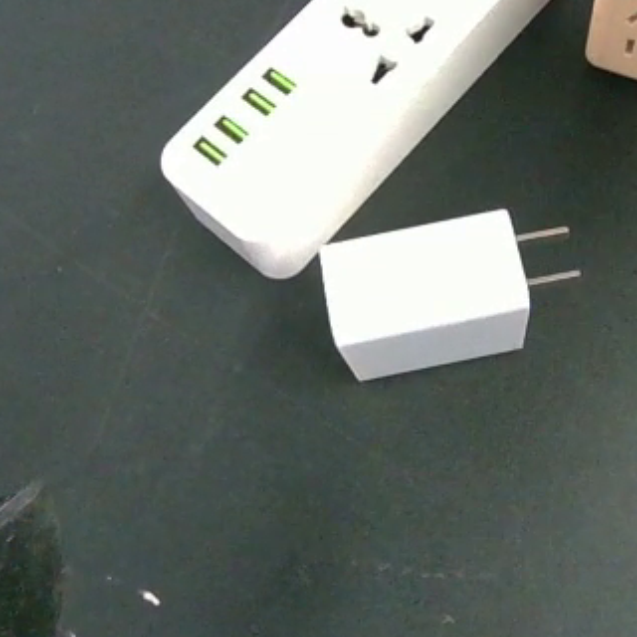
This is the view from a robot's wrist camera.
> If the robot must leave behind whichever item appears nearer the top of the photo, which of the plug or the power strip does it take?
The plug.
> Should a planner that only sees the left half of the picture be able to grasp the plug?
No.
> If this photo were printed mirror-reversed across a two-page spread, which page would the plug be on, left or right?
Left.
